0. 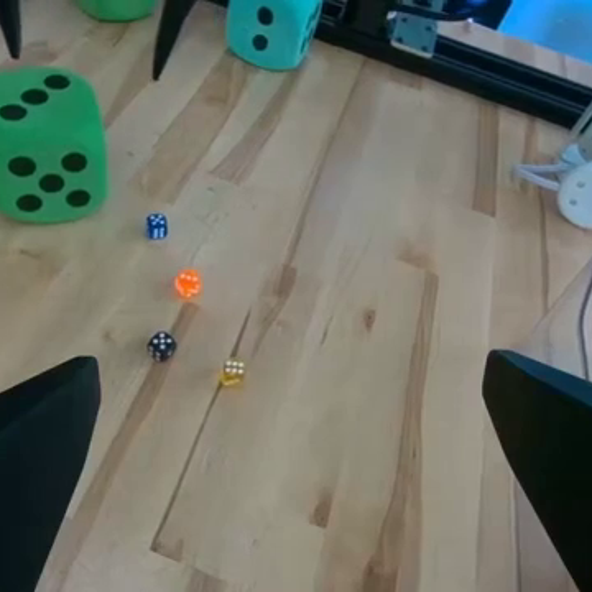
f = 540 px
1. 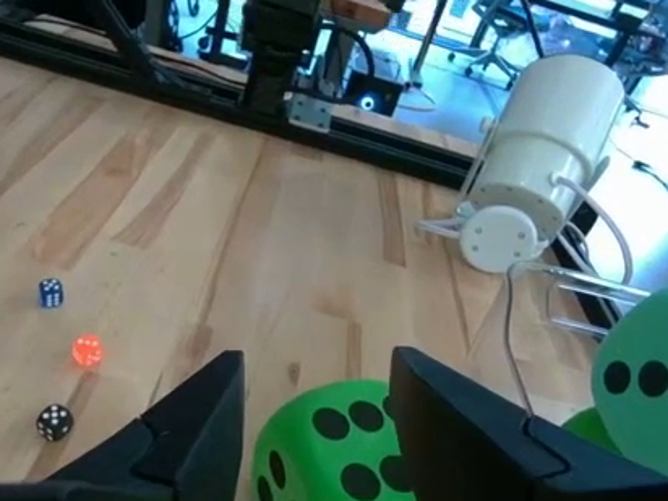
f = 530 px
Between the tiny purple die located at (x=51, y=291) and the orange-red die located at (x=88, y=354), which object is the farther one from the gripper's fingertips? the tiny purple die
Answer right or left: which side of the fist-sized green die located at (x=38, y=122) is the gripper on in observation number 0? right
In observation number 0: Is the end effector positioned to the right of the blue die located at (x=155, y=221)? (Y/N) Y
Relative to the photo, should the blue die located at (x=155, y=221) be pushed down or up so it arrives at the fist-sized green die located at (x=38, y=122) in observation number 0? up
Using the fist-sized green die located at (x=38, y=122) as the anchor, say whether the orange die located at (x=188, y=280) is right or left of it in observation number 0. right
